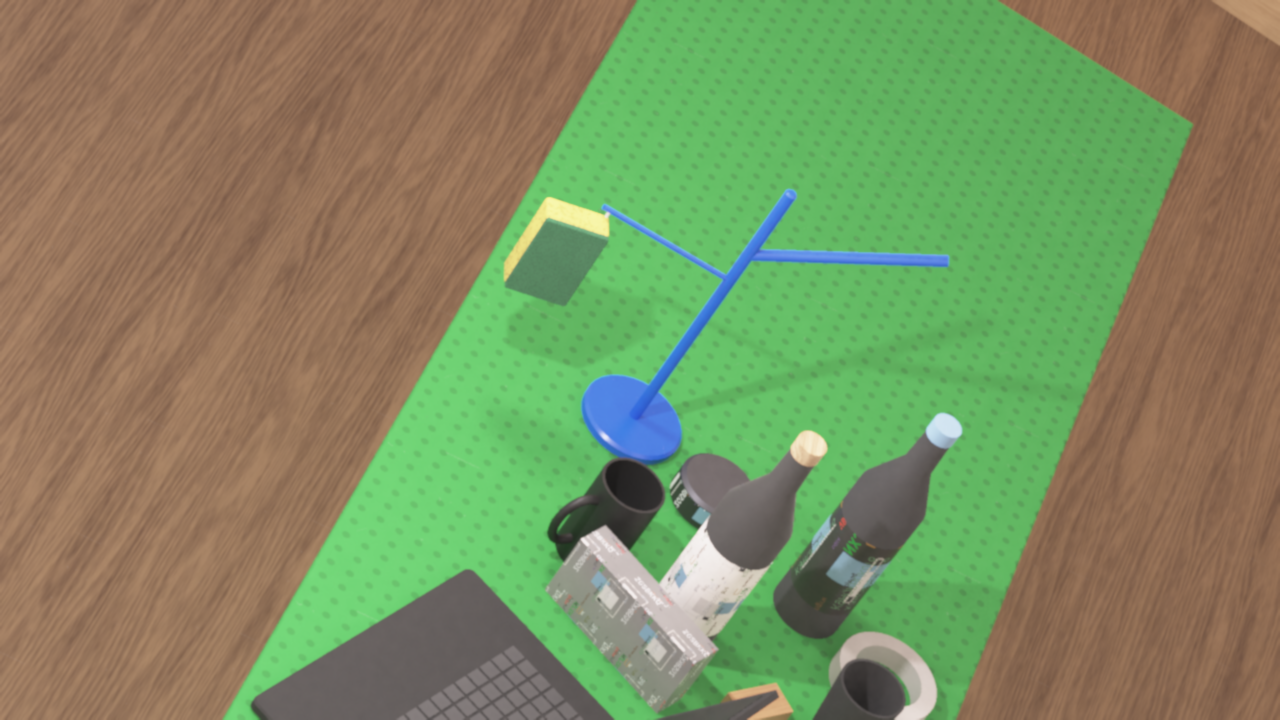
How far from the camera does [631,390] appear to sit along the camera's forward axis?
5.147m

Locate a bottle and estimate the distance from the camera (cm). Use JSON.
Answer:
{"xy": [862, 536], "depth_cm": 494.6}

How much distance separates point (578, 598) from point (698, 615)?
119 millimetres

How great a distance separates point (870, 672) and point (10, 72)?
1951 millimetres

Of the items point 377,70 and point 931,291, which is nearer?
point 931,291

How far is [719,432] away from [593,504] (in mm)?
321

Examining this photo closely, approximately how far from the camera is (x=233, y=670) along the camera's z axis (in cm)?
592.7

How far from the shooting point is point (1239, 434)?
709.0cm

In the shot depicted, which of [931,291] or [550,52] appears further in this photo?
[550,52]

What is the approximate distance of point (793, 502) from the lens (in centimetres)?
481.6

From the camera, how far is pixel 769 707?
16.167 ft

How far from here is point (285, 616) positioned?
474.0cm

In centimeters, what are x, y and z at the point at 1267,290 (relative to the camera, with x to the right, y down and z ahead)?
(92.1, -10.2, 734.1)

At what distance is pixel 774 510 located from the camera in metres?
4.808

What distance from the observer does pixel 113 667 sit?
19.175ft

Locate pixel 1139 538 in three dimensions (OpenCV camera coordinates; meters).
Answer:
(0.683, 0.244, 6.842)

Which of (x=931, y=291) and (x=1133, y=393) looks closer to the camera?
(x=931, y=291)

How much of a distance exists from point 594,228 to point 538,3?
7.016 feet
